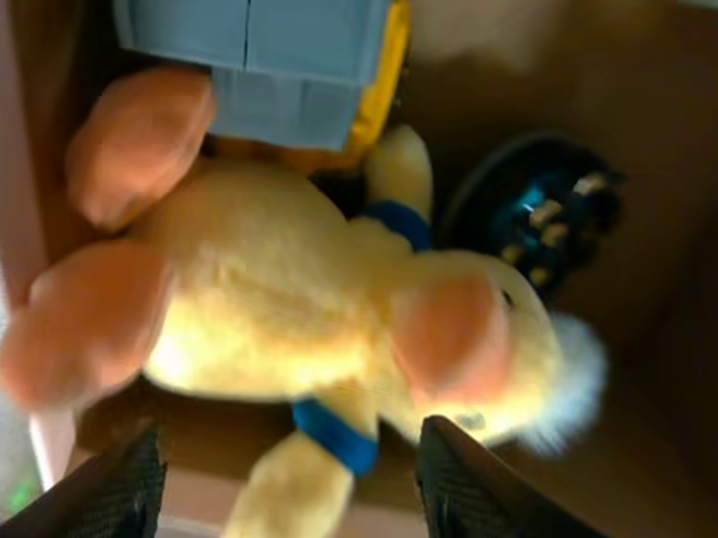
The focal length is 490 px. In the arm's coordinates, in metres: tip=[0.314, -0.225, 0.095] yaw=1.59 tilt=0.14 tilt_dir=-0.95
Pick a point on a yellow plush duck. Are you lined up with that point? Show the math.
Yellow plush duck: at (258, 300)
Where the gripper would land: (301, 375)
Offset right in the image ≈ -0.011 m
Offset up in the image ≈ 0.018 m
Image right, in the arm's axes = (cos(yaw), sin(yaw)) = (cos(1.59), sin(1.59)) = (-0.019, 1.000)
Image up, in the arm's axes = (-sin(yaw), cos(yaw)) = (-1.000, -0.019)
Move = offset right × image right + offset up × image up = -0.011 × (-0.019, 1.000) + 0.018 × (-1.000, -0.019) = (-0.018, -0.011) m
Target = tip + move = (0.314, -0.225) + (-0.018, -0.011) = (0.296, -0.236) m
Length of the move = √((-0.018)² + (-0.011)²) = 0.021 m
Lined up (within 0.02 m)? 0.021 ≥ 0.02, so no
